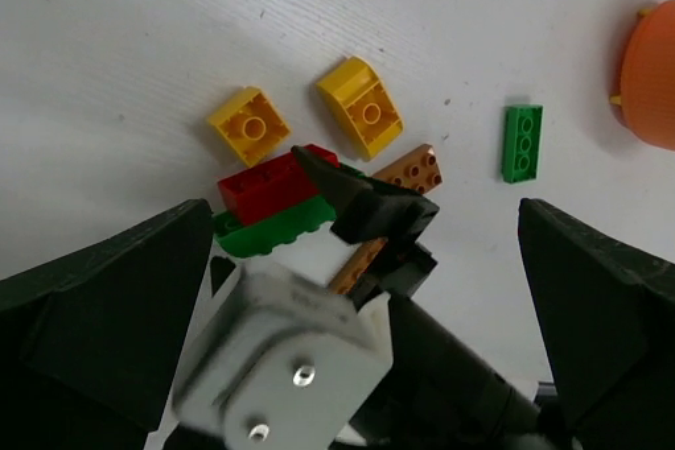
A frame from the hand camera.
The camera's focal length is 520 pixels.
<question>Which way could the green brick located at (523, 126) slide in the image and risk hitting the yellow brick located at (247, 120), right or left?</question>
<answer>Left.</answer>
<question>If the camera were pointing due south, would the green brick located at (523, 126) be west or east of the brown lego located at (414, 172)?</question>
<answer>West.</answer>
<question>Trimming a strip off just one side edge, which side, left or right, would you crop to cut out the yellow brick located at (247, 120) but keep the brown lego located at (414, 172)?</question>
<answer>Left.</answer>
